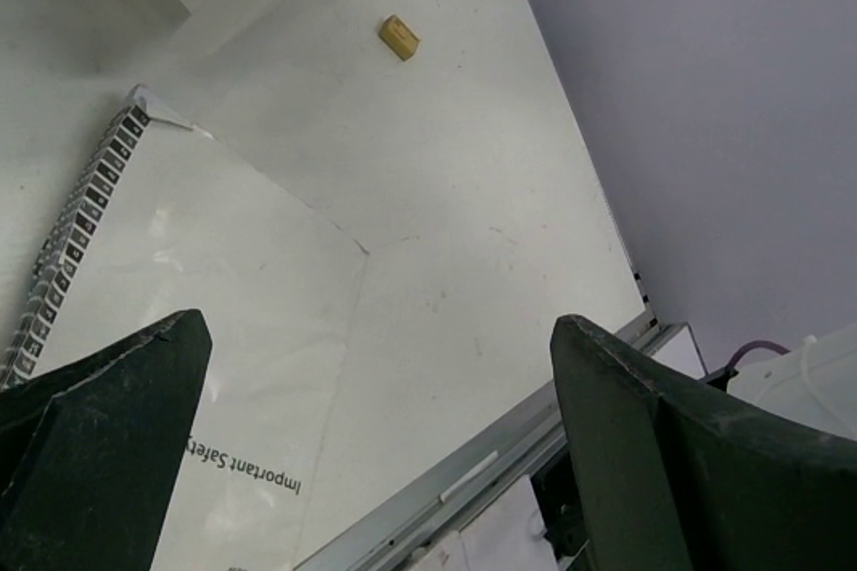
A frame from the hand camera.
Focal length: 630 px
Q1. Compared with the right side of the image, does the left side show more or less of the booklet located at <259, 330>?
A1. more

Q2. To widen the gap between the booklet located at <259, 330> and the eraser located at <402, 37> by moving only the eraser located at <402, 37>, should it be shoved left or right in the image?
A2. right

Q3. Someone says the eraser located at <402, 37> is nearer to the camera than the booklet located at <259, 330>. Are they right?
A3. no

